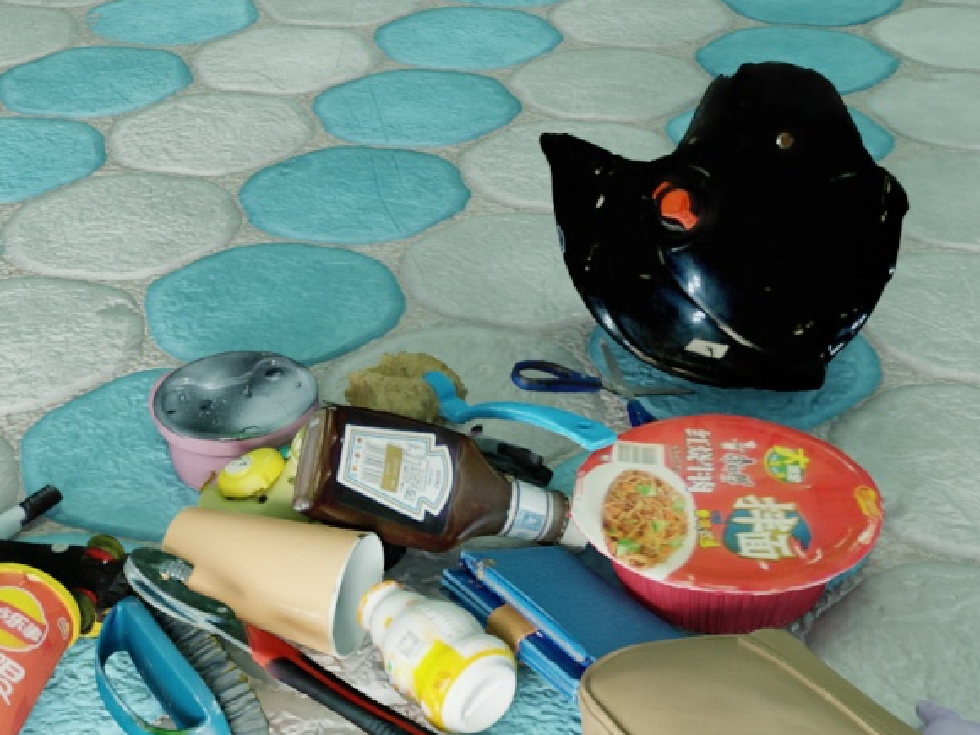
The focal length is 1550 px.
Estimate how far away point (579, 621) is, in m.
0.91
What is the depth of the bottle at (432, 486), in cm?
98.4
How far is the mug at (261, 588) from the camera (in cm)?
94.7
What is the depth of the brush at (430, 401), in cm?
109.3
